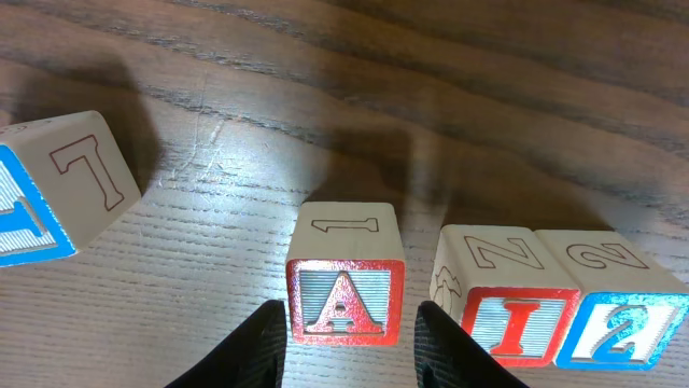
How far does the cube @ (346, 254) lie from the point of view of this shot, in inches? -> 3.5 in
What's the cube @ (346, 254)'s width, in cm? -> 3.0 cm
